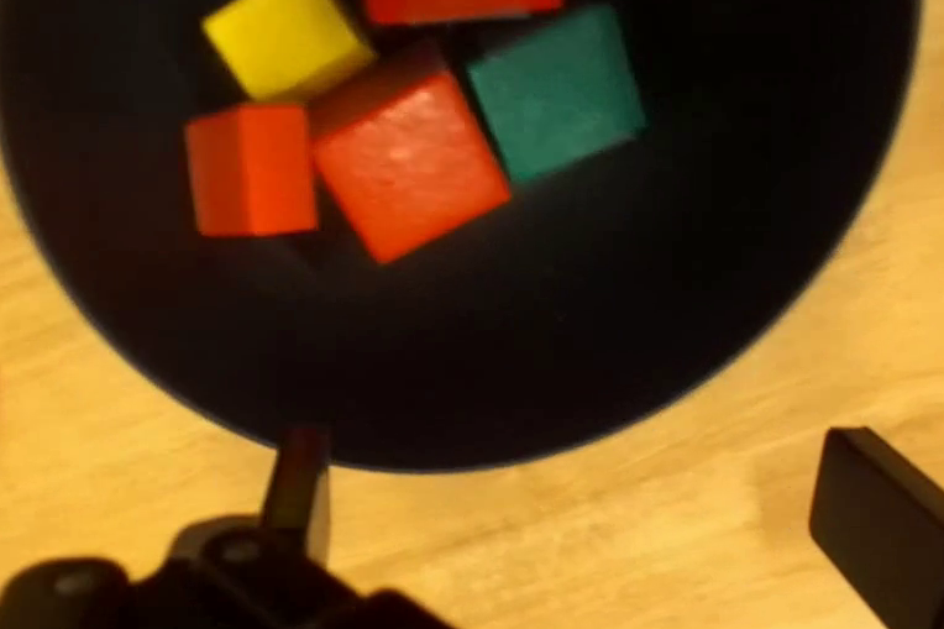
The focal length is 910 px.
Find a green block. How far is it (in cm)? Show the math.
Position in the image: (555, 87)
Edge pixels: (488, 123), (629, 63)
Size in pixels = sqrt((629 - 488)^2 + (123 - 63)^2) = 153 px
Actual size ≈ 3.4 cm
Depth = focal length * actual size / size in pixels = 910 * 3.4 / 153 = 20.2 cm
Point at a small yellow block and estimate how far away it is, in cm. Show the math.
Position in the image: (286, 37)
Edge pixels: (234, 75), (340, 7)
Size in pixels = sqrt((340 - 234)^2 + (75 - 7)^2) = 126 px
Actual size ≈ 2.8 cm
Depth = focal length * actual size / size in pixels = 910 * 2.8 / 126 = 20.2 cm
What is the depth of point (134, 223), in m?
0.20
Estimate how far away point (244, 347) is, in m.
0.22
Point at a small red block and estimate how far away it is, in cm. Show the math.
Position in the image: (247, 142)
Edge pixels: (244, 105), (257, 237)
Size in pixels = sqrt((257 - 244)^2 + (237 - 105)^2) = 133 px
Actual size ≈ 2.8 cm
Depth = focal length * actual size / size in pixels = 910 * 2.8 / 133 = 19.2 cm
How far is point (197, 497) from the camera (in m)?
0.30
